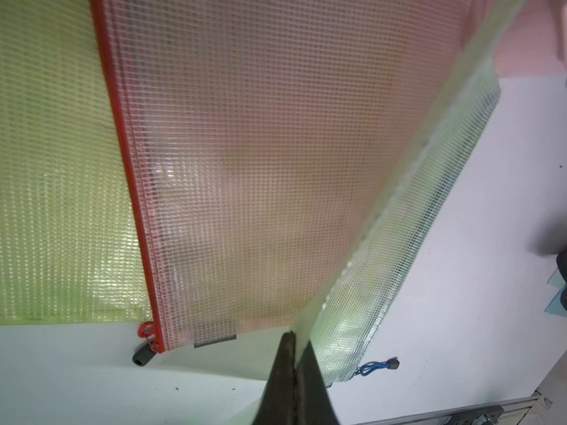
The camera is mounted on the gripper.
Measured from the camera, the spot at 290,32 is 13.6 centimetres away.
Measured from the camera, the spot at 453,265 is 28.1 centimetres away.
Measured from the camera, the spot at 236,50 is 13.3 centimetres away.
Measured from the camera, the spot at 86,261 is 15.6 centimetres away.
Measured from the camera, the spot at 245,207 is 17.0 centimetres away.
Measured from the camera, the spot at 243,143 is 15.2 centimetres away.
The spot at 236,50 lies at a distance from the spot at 290,32 of about 3.3 centimetres.
